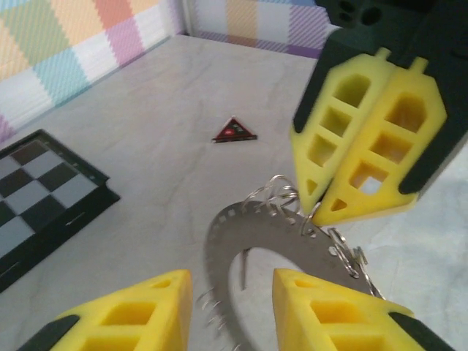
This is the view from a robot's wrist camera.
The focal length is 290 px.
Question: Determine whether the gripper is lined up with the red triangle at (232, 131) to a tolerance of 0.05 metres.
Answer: No.

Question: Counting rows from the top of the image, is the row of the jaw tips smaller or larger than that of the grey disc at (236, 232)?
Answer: Larger.

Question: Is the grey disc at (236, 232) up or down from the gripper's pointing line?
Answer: Down.

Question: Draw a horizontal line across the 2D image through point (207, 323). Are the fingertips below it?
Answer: No.

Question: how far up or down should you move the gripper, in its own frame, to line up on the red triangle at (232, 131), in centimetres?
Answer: Down by 6 centimetres.

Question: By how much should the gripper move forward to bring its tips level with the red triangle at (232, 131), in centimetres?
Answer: Approximately 37 centimetres.

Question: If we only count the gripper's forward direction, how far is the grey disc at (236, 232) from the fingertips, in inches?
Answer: Approximately 3 inches.

